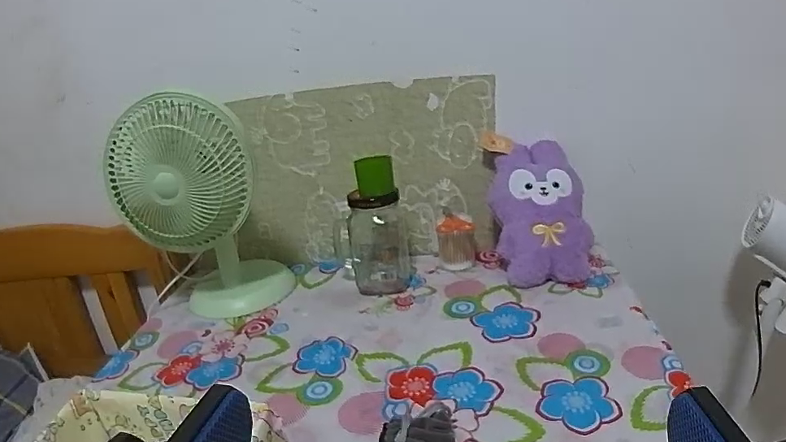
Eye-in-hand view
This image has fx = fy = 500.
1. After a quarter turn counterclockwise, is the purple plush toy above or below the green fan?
above
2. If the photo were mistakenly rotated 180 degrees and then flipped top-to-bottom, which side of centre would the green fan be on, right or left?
right
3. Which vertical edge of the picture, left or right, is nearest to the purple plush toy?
right
